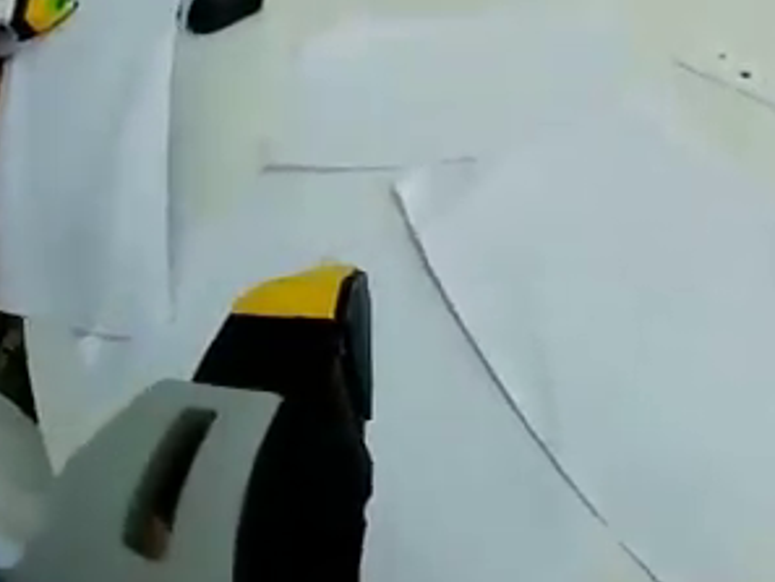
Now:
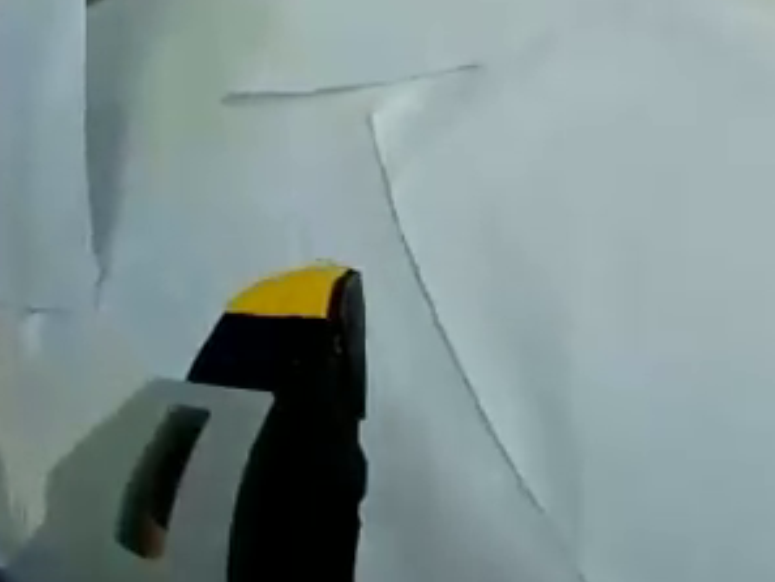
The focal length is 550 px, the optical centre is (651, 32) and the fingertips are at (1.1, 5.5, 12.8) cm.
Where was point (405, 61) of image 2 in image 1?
[407, 150]
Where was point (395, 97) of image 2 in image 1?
[408, 178]
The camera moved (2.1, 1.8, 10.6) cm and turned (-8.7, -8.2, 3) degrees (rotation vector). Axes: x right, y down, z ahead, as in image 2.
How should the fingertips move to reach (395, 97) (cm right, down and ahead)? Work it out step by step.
In image 1: (408, 178)
Lens distortion: significant, but it mostly cancels in the depth
With the camera's turn undone = (408, 178) rotated by (8.7, 8.2, -3) degrees = (508, 96)
Shift in x = 508 − 395 = 113 px
Pixels from centre = 508 − 651 = -143 px
Depth = (focal length × move right − pixels from centre × move ahead) ÷ shift = (550 × 2.1 − (-143) × 10.6) ÷ 113 = (1155 − (-1515.8)) ÷ 113 = 2670.8 ÷ 113 = 23.6 cm
Right of the camera ≈ -11.9 cm
Down from the camera ≈ 3.1 cm
From the fingertips = (right, down, depth) − fingertips = (-11.9, 3.1, 23.6) − (1.1, 5.5, 12.8) = (-13.0, -2.4, 10.8) cm
Between the fingers? no
